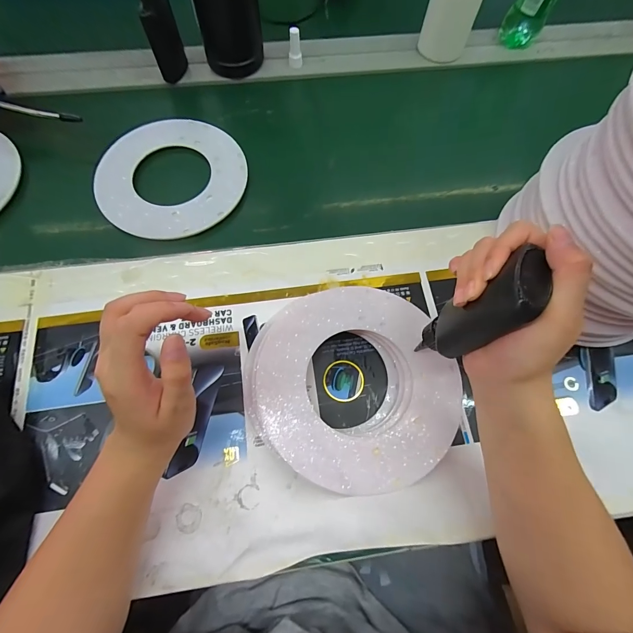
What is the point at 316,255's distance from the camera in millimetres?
415

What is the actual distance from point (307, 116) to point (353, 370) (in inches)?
14.98

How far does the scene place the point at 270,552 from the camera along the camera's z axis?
31.2 cm

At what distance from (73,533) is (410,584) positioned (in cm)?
35.4

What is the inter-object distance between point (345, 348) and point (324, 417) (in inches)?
3.09

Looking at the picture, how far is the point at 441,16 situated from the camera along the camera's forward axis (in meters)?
0.522

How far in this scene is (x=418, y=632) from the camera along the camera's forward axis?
0.364 m

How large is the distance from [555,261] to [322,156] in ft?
1.173

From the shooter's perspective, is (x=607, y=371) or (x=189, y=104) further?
(x=189, y=104)

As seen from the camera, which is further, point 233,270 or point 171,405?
point 233,270

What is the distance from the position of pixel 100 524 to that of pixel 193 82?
0.585 m

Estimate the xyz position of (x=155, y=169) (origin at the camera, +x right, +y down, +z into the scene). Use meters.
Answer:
(-0.212, -0.194, 0.442)

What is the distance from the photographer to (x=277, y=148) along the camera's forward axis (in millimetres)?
470

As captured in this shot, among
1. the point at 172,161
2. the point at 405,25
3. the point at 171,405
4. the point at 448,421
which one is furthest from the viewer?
the point at 405,25

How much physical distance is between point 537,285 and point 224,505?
31.7 centimetres

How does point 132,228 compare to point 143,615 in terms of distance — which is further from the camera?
point 143,615

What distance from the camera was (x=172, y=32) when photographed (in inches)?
18.29

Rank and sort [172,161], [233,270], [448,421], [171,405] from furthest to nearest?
[172,161], [233,270], [448,421], [171,405]

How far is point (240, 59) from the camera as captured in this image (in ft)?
1.658

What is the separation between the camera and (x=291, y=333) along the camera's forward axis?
34.9cm

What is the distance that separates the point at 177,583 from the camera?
29.9 cm

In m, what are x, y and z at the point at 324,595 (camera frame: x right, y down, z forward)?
(0.010, 0.330, 0.397)

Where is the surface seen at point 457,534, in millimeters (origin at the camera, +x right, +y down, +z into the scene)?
(135, 209, 320)
